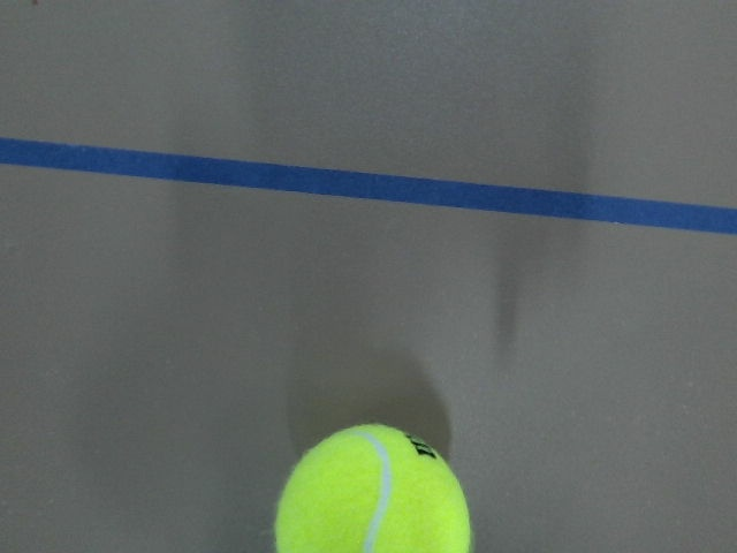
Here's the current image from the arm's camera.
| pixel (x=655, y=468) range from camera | 0.185 m |
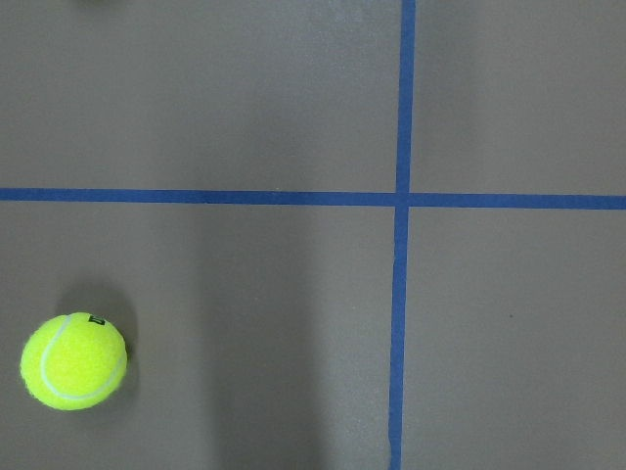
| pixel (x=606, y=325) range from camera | 0.325 m |
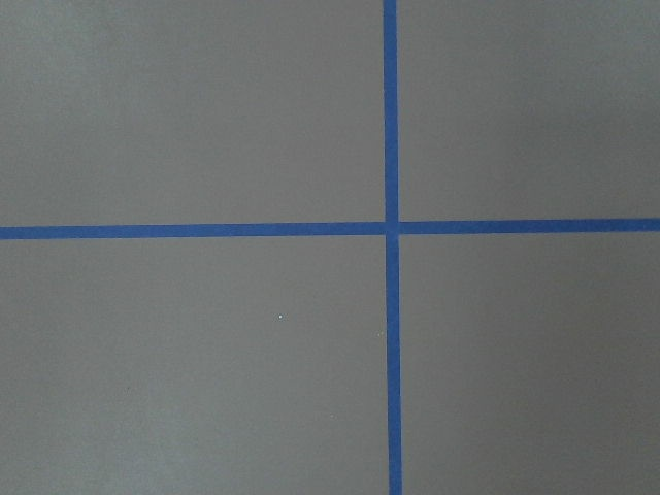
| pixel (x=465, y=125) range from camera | 0.359 m |
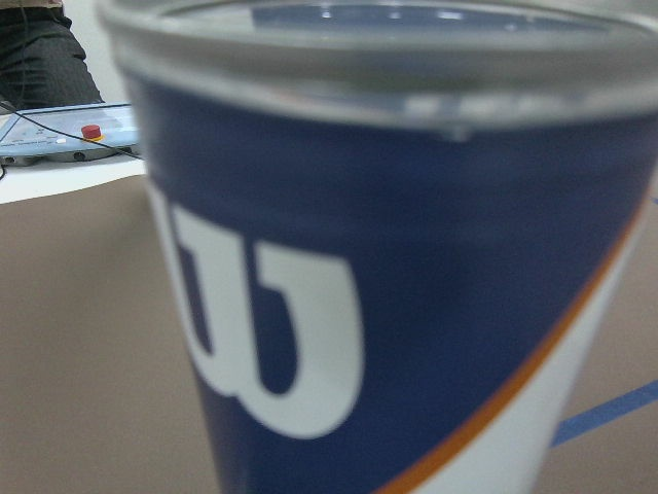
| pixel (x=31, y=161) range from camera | 0.782 m |
